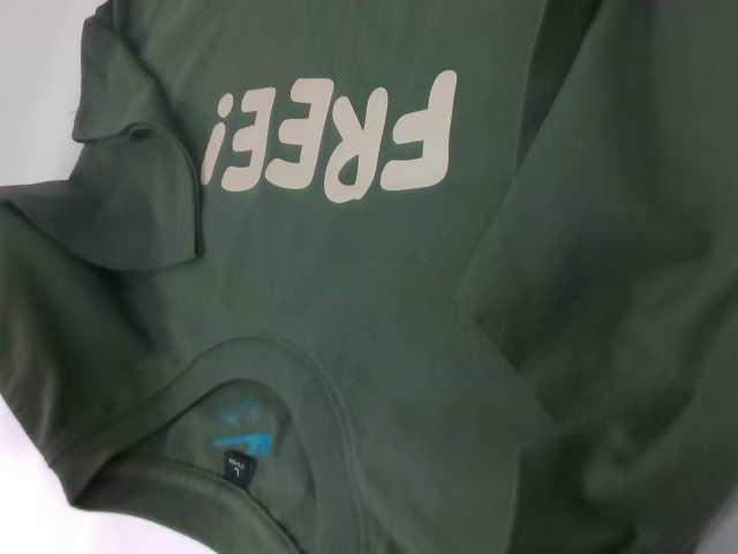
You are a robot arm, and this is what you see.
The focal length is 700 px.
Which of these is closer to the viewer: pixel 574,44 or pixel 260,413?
pixel 574,44
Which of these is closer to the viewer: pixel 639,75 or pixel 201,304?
pixel 639,75
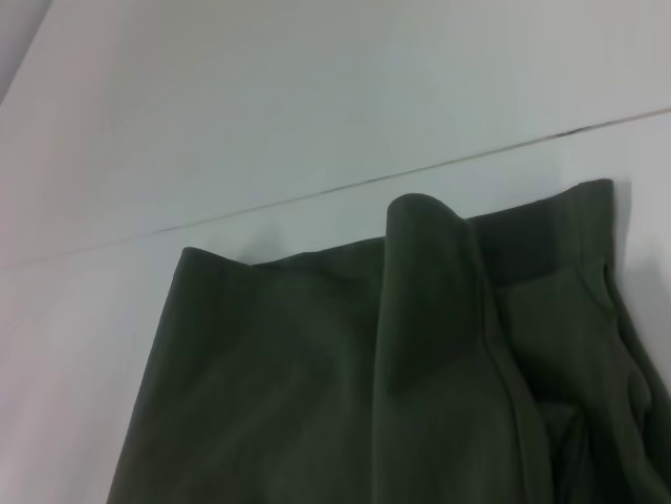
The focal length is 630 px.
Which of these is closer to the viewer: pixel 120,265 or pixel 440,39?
pixel 440,39
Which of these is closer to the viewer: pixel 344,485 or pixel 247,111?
pixel 344,485
